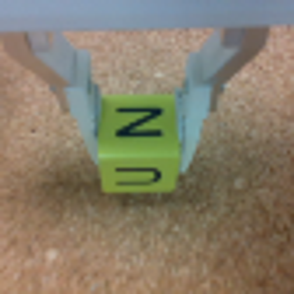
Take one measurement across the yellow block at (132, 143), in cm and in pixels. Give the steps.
True size ≈ 3.4 cm
Edge pixels: (99, 143), (176, 143)
Size in the image = 176 - 99 = 77 px
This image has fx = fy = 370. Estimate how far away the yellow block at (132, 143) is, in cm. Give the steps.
Depth = focal length * true size / size in the image = 370 * 3.4 / 77 = 16.3 cm
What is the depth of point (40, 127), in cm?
24.0
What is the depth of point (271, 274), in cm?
17.1
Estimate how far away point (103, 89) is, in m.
0.26
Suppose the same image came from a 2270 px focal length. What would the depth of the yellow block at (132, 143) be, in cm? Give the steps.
Depth = focal length * true size / size in the image = 2270 * 3.4 / 77 = 100.2 cm
